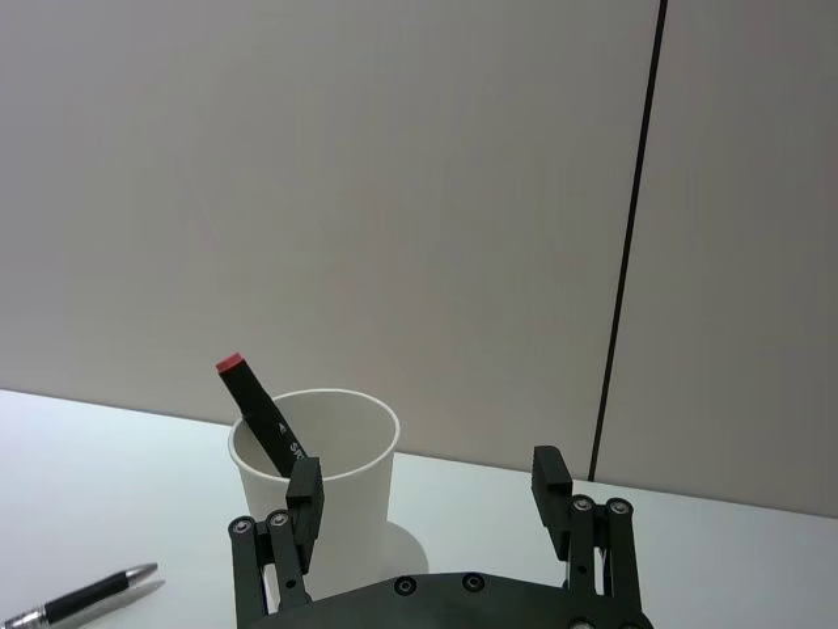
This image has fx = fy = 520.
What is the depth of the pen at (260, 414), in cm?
27.6
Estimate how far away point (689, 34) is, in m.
0.29
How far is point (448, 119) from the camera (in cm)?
34.4
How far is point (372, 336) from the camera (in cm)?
41.9
